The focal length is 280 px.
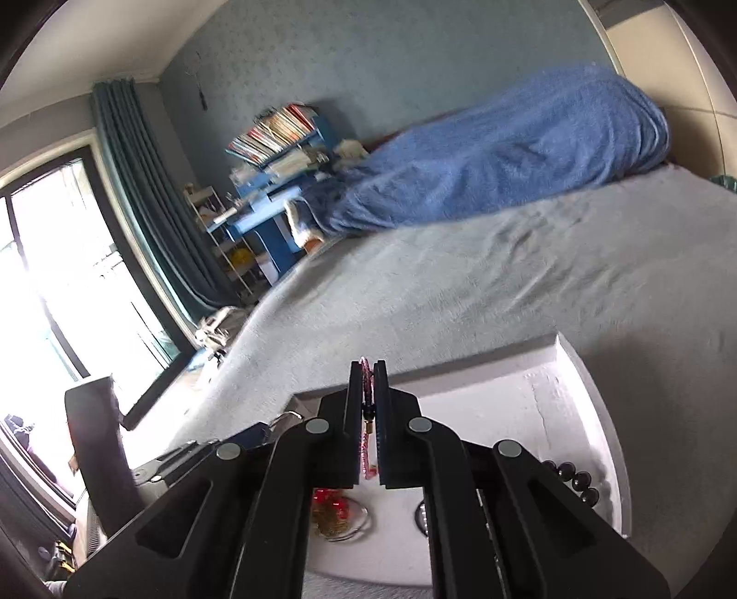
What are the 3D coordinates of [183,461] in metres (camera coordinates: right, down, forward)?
(-0.130, 0.114, 0.148)

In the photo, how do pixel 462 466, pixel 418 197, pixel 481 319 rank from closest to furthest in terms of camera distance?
1. pixel 462 466
2. pixel 481 319
3. pixel 418 197

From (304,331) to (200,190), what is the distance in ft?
6.662

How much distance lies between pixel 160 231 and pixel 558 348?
6.961 feet

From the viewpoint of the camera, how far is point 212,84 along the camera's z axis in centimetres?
146.5

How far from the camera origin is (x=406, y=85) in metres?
1.272

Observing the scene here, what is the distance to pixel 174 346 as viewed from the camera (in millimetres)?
1799

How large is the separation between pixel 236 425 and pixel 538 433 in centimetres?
37.9

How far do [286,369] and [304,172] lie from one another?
1038 millimetres

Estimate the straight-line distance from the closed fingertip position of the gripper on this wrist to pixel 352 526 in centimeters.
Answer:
15.3

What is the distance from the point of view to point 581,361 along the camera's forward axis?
17.3 centimetres

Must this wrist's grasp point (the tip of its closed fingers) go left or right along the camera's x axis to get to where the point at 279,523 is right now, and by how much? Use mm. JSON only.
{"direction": "left", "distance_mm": 19}

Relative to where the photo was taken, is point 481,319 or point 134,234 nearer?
point 481,319

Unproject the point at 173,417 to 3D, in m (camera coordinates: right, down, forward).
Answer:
(-1.068, 0.640, 1.221)

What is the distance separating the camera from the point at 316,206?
0.991 metres

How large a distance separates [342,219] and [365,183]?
159mm

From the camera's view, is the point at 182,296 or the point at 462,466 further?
the point at 182,296

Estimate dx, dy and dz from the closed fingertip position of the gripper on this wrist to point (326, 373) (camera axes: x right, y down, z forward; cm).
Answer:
(-5.6, 6.4, 26.3)

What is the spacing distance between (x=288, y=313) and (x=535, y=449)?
56.0 cm

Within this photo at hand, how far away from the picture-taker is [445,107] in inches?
50.67

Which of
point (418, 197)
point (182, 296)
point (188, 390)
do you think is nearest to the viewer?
point (418, 197)

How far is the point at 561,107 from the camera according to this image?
551 millimetres

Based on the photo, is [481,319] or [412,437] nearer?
[412,437]

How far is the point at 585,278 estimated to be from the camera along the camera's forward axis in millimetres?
302

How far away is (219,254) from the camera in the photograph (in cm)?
198.7

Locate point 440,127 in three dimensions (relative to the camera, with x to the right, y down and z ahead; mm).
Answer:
(287, -669, 911)

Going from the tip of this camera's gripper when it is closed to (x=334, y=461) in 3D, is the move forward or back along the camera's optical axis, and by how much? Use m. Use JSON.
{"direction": "back", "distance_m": 0.059}
